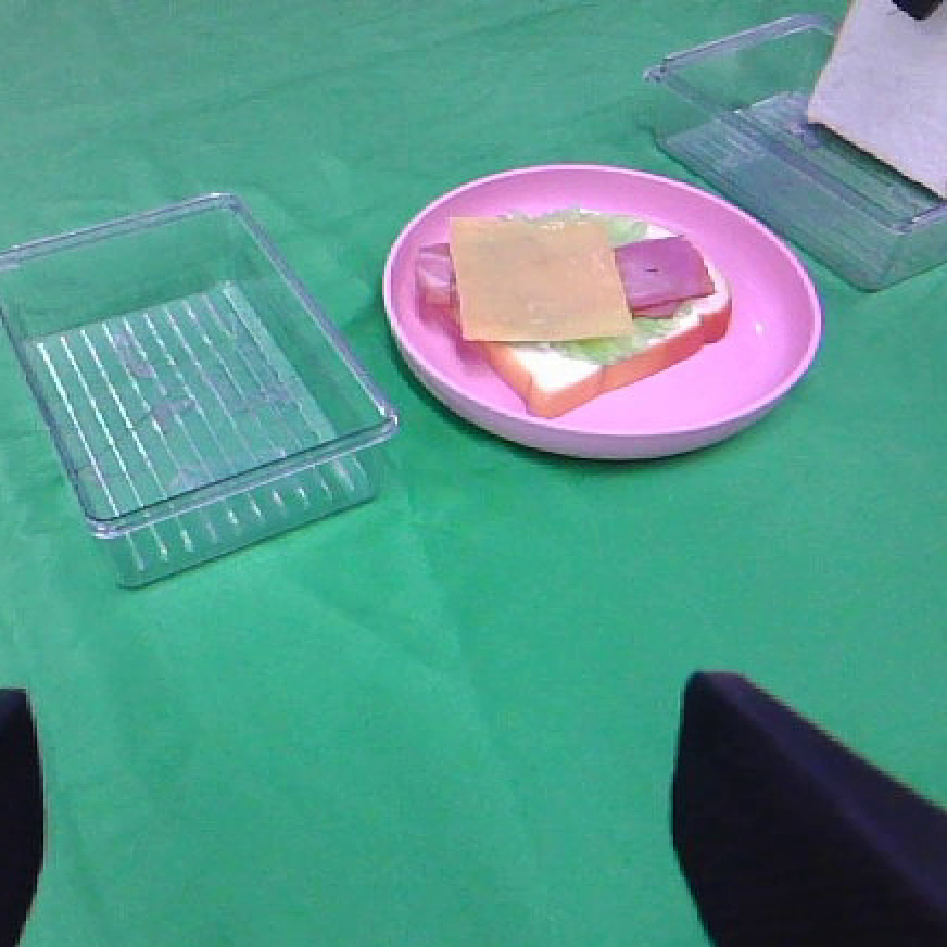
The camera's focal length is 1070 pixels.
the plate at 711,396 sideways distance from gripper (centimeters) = right by 17.7
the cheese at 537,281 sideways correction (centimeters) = right by 9.7
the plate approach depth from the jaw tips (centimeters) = 38.9
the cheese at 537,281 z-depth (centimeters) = 52.7
